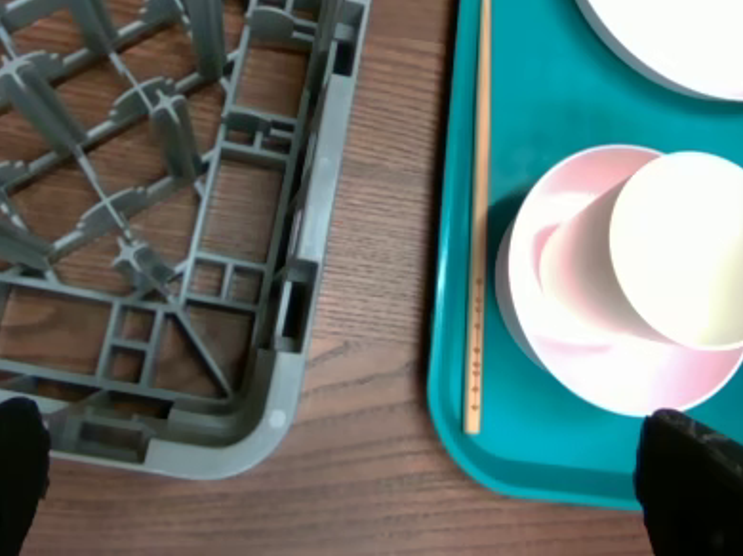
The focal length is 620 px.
Sweeping right in the camera image, does the gripper travel away from or toward the thin wooden stick at (484, 21)?

toward

Which edge of the thin wooden stick at (484, 21), right or left as the camera sees it, should a person grab to hold it at the end farthest from the gripper?

right

If this image were projected onto a see-through screen, is the pink bowl at (637, 376) on the right or left for viewers on the projector's side?

right

